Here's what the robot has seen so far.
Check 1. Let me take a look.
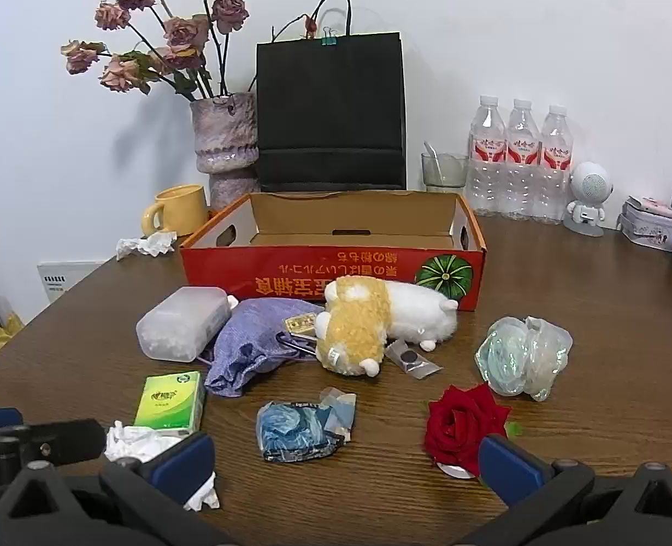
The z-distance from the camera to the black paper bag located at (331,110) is six hundred forty-eight millimetres.
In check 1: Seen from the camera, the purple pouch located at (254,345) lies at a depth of three hundred nine millimetres.
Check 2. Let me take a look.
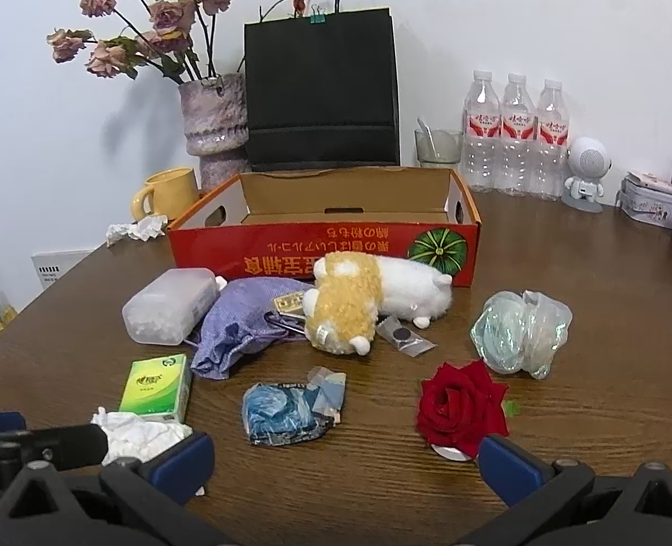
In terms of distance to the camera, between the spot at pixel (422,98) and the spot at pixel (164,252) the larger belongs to the spot at pixel (422,98).
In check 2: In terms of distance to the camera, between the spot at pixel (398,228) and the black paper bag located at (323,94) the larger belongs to the black paper bag located at (323,94).
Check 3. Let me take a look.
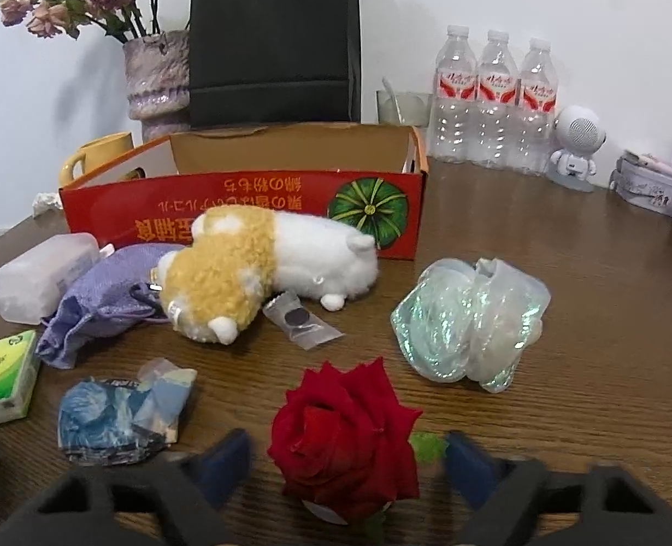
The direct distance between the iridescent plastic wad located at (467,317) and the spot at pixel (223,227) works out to one hundred forty-eight millimetres.
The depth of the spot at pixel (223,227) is two hundred thirty-six millimetres.
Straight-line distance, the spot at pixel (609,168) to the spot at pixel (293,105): five hundred thirty-three millimetres.
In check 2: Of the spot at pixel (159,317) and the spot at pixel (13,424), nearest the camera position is the spot at pixel (13,424).
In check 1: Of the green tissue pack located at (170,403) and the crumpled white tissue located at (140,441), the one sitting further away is the green tissue pack.
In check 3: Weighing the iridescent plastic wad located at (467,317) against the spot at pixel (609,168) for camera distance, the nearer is the iridescent plastic wad located at (467,317).
